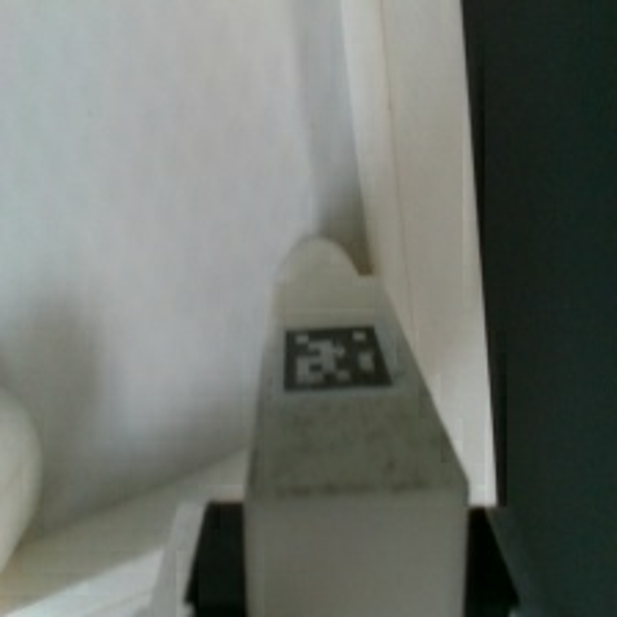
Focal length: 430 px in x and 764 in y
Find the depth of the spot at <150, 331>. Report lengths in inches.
5.8 inches
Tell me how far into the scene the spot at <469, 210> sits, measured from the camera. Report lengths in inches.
4.8 inches
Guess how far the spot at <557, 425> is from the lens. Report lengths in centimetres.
16.3 centimetres
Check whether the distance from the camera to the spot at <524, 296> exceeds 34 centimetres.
no
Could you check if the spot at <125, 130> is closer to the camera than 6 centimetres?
no
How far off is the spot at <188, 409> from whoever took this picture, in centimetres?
15.1 centimetres
